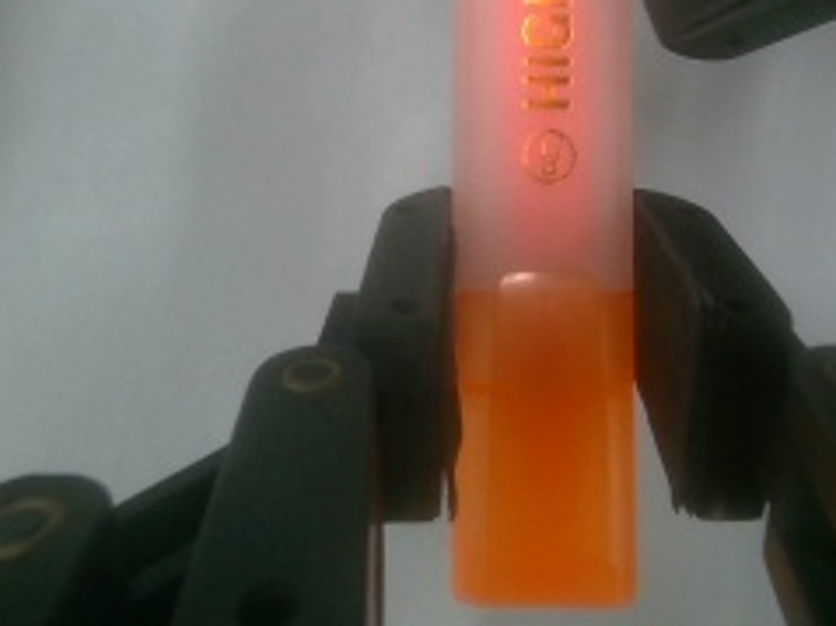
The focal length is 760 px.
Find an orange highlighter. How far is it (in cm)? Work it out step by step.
Pixel: (543, 187)
Endpoints: (456, 197), (631, 197)
Size in pixels = 631 - 456 = 175 px
Real size: about 2.0 cm
Distance from the camera = focal length * real size / size in pixels = 760 * 2.0 / 175 = 8.7 cm
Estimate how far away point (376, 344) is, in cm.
7.2
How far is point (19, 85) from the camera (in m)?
0.161
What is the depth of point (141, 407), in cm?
15.7
